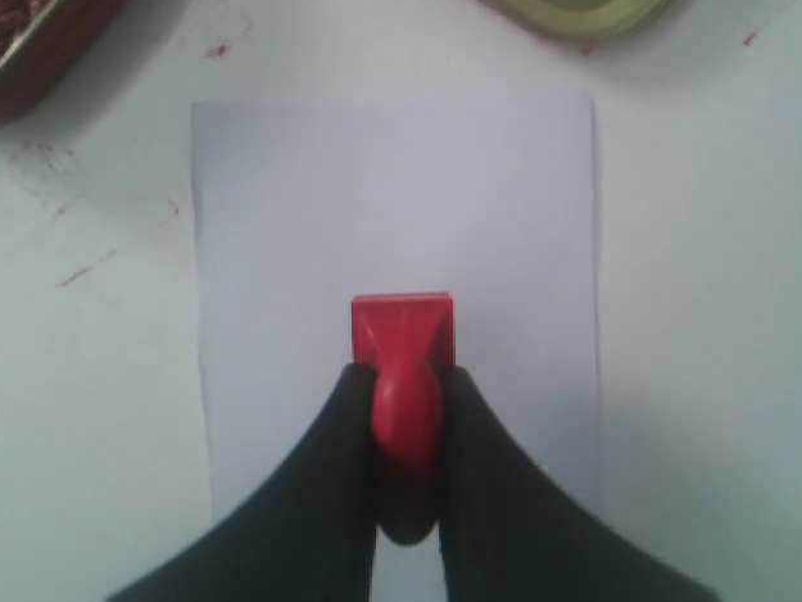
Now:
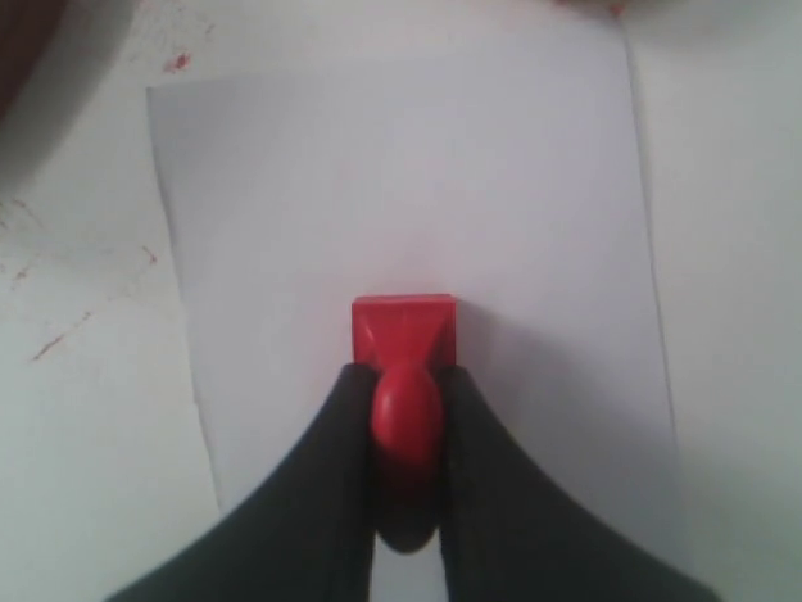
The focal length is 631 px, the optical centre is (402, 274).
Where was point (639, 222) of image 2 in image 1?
[575, 279]
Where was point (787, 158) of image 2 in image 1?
[686, 245]
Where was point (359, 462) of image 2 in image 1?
on the gripper
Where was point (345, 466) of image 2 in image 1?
on the gripper
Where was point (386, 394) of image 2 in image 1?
moved
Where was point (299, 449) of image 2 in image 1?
on the gripper
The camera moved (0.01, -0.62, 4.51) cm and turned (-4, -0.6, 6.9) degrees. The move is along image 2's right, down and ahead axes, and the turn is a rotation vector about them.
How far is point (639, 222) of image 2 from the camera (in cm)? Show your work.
Match in image 1: (575, 279)
Lens distortion: small
Corrected for the turn = (575, 279) rotated by (4, 0.6, -6.9) degrees = (579, 214)
Disparity in x = 579 - 639 = -60 px
Pixels from centre = 579 - 402 = 177 px
Depth = (focal length * move right - pixels from centre * move ahead) / disparity = (631 * 0.01 - 177 * 4.51) / (-60) = (6.31 - 798.27) / (-60) = -791.96 / (-60) = 13.2 cm
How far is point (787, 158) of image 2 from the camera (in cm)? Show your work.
Match in image 1: (686, 245)
Lens distortion: small
Corrected for the turn = (686, 245) rotated by (4, 0.6, -6.9) degrees = (688, 166)
Disparity in x = 688 - 787 = -99 px
Pixels from centre = 688 - 402 = 286 px
Depth = (focal length * move right - pixels from centre * move ahead) / disparity = (631 * 0.01 - 286 * 4.51) / (-99) = (6.31 - 1289.86) / (-99) = -1283.55 / (-99) = 13.0 cm
